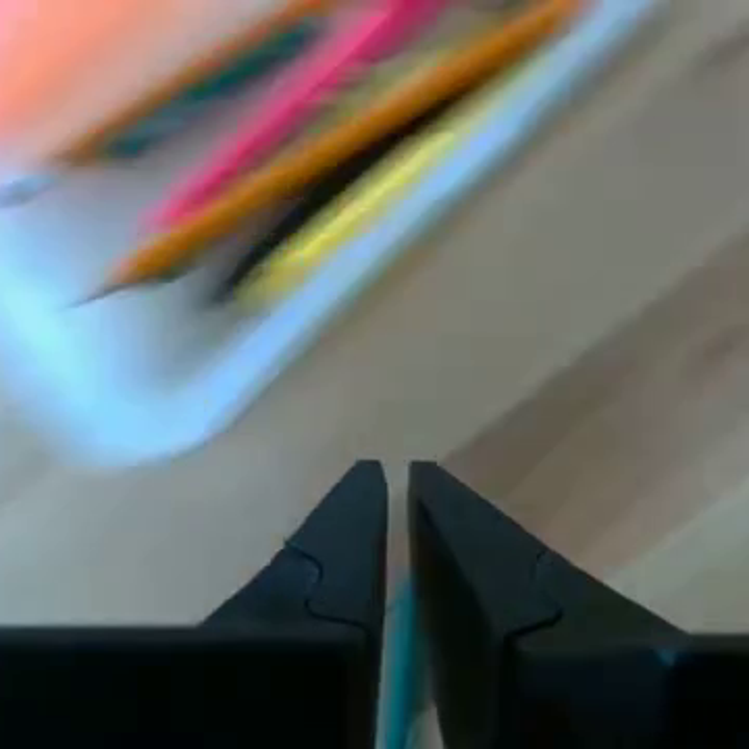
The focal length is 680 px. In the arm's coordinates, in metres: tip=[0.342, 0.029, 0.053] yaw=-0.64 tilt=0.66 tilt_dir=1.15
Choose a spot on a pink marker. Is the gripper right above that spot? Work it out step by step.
Pink marker: pixel (294, 94)
Spot straight below the gripper: (423, 526)
Gap right in the picture ≈ -0.031 m
Gap up in the picture ≈ 0.119 m
Picture right, in the arm's axes = (cos(yaw), sin(yaw)) = (cos(-0.64), sin(-0.64)) = (0.802, -0.597)
Picture up, in the arm's axes = (-sin(yaw), cos(yaw)) = (0.597, 0.802)
Move = gap right × picture right + gap up × picture up = -0.031 × (0.802, -0.597) + 0.119 × (0.597, 0.802) = (0.046, 0.114) m
Target = tip + move = (0.342, 0.029) + (0.046, 0.114) = (0.388, 0.143) m
Distance to move = √(0.046² + 0.114²) = 0.123 m
Lined up (within 0.02 m)? 0.123 ≥ 0.02, so no
